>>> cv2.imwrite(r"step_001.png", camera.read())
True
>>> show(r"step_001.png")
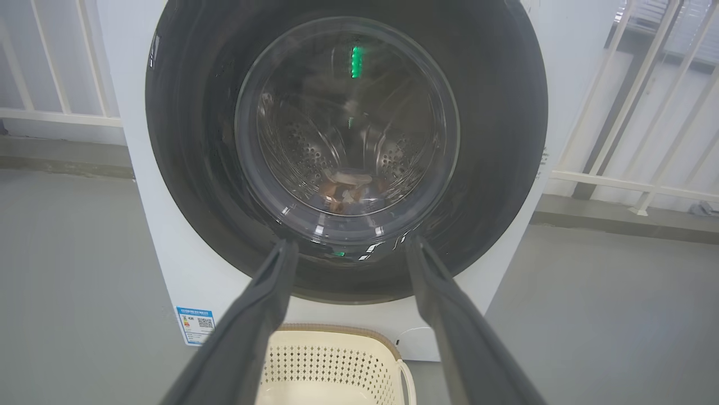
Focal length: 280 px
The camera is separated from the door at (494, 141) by 0.328 m.
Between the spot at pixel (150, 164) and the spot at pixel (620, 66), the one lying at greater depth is the spot at pixel (620, 66).
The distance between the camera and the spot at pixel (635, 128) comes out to 1.168 m.
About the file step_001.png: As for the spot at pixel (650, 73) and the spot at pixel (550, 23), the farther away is the spot at pixel (650, 73).
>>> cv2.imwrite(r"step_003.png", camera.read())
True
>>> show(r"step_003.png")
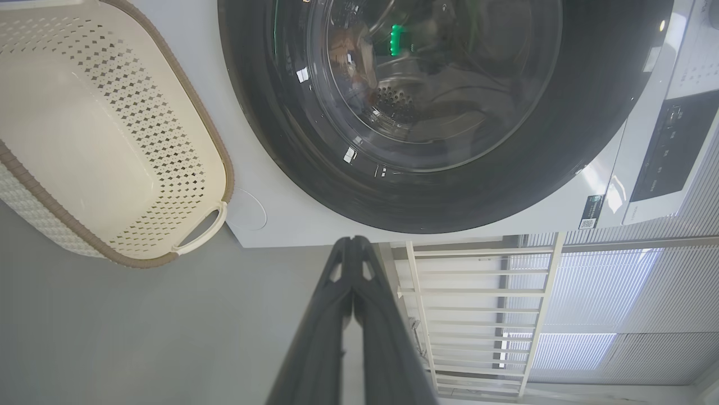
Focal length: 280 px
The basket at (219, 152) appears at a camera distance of 0.416 m.
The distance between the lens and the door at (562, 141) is 0.317 m.
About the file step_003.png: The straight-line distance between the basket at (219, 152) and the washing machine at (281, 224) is 0.175 m.
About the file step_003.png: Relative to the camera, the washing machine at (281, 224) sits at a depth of 0.520 m.
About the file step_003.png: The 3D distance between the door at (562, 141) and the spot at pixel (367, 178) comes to 0.245 m.
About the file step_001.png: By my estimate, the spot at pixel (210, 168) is 0.347 m from the camera.
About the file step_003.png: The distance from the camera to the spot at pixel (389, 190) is 0.396 m.
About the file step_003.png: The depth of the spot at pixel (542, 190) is 0.347 m.
